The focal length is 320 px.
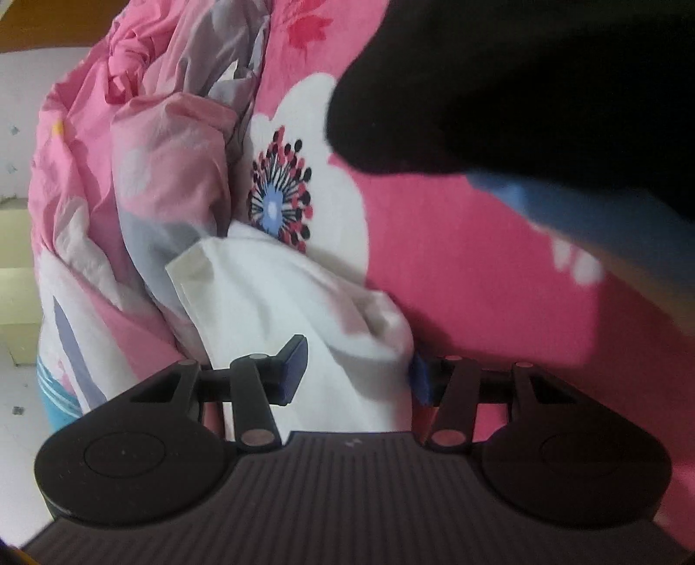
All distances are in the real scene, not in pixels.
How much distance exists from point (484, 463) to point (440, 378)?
4.5cm

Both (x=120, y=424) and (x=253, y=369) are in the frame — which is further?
(x=253, y=369)

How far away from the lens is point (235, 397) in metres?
0.074

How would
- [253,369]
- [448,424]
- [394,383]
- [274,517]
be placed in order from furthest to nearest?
[394,383] → [253,369] → [448,424] → [274,517]

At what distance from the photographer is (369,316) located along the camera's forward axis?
13.8 centimetres

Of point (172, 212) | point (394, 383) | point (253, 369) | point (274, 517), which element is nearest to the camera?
point (274, 517)

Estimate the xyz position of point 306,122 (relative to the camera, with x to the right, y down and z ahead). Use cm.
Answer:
(-3.3, -10.9, 19.8)

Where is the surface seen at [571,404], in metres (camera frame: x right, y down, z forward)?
(0.052, 0.029, 0.061)

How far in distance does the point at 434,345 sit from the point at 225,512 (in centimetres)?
10.8

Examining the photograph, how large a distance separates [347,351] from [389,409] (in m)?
0.030

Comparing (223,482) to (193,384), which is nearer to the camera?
(223,482)

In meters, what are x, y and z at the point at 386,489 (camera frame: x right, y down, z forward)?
(0.005, 0.034, 0.046)

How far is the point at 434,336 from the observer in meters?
0.132

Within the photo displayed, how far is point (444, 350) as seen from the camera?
129mm

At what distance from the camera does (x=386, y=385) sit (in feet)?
0.410

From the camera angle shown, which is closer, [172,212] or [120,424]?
[120,424]

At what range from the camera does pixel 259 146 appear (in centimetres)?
26.5

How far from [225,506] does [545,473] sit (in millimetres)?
56

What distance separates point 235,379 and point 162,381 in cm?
2.2

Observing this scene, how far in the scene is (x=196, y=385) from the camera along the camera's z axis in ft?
0.258

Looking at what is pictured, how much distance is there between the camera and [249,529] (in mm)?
36

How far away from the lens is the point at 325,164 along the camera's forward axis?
0.182 m
